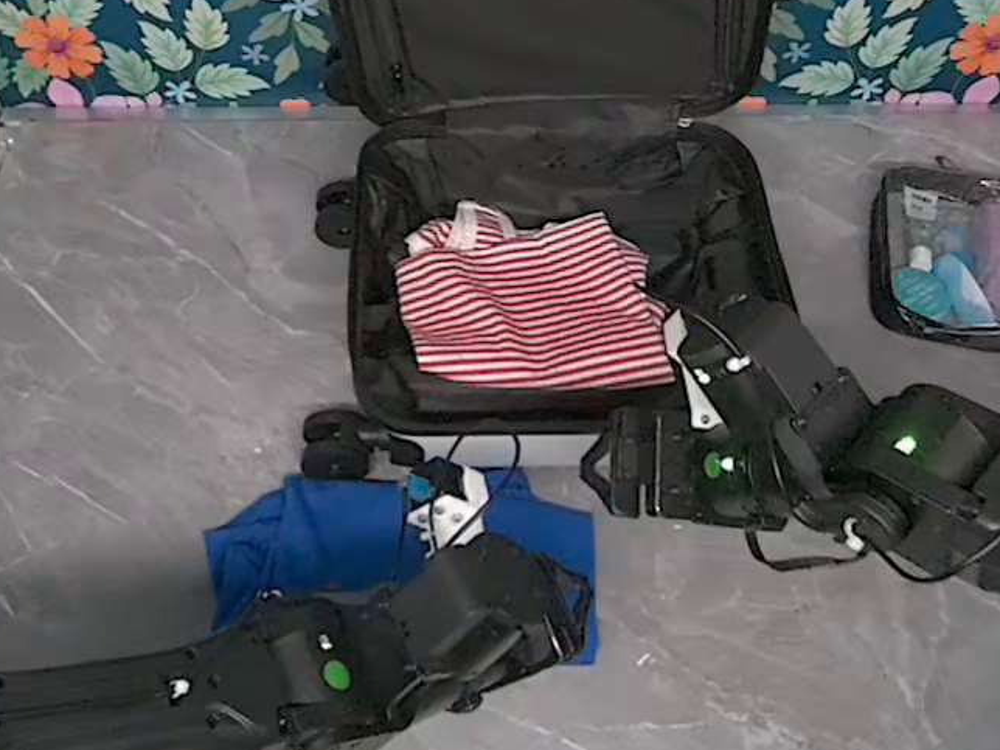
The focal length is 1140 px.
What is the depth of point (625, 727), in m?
0.836
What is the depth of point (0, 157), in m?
1.218
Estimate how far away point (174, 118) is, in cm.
125.1
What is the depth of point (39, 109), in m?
1.254
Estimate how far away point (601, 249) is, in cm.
103.2
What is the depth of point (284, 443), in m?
0.976
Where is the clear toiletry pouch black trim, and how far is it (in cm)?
(955, 253), 109.5 cm
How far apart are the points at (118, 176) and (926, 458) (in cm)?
87.2
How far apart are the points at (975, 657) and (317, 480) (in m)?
0.526
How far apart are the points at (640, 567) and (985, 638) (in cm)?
26.7
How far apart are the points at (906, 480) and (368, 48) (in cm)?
62.6
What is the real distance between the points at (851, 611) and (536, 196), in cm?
46.1
